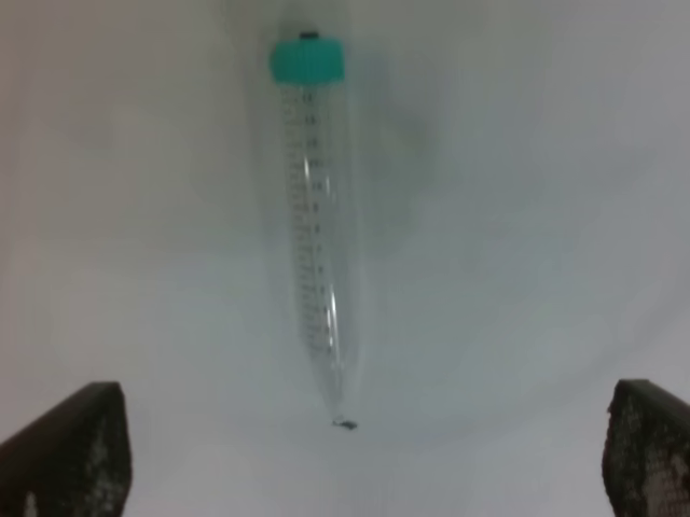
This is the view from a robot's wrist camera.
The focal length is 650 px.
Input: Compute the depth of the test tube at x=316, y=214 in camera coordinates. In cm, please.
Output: 20 centimeters
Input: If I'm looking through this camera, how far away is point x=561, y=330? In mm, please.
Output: 214 millimeters
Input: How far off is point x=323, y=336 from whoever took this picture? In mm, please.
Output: 213 millimeters
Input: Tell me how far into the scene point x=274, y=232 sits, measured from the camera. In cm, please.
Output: 21 centimeters
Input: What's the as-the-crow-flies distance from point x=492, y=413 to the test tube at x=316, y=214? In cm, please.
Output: 9 centimeters
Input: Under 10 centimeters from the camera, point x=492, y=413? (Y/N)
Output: N
